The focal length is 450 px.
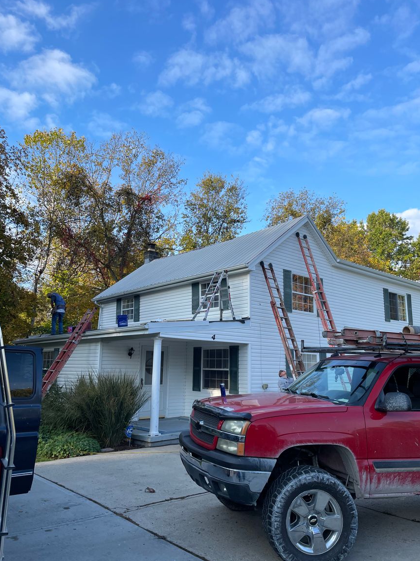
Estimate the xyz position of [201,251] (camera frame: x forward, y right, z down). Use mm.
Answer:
(18908, -368, -1216)

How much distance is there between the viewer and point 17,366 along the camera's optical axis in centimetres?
502

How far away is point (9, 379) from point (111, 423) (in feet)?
18.3

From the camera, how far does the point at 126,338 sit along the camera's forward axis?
12.8m

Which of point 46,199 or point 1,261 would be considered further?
point 46,199

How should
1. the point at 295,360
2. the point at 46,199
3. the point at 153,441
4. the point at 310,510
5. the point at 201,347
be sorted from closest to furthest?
the point at 310,510 → the point at 153,441 → the point at 295,360 → the point at 201,347 → the point at 46,199

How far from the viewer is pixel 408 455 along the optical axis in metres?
4.25

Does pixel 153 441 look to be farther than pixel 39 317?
No

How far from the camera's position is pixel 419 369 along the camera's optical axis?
191 inches

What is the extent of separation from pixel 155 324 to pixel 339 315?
8723 mm

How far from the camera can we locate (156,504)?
561cm

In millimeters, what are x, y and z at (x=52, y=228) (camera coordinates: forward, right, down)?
(26143, -9098, -2980)

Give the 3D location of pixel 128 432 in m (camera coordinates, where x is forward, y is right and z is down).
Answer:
(10.30, -1.86, 3.47)

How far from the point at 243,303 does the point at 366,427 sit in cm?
976

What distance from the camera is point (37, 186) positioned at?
26.4 m

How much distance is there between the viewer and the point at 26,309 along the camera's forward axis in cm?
1737

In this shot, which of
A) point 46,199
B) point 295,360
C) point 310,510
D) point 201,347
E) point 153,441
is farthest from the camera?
point 46,199

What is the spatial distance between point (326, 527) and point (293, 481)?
1.61 feet

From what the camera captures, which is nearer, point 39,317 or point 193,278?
point 193,278

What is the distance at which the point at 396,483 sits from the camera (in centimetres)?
421

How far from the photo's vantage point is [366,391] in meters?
4.40

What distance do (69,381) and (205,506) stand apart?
9.43 meters

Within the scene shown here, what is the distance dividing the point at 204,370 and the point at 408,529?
397 inches
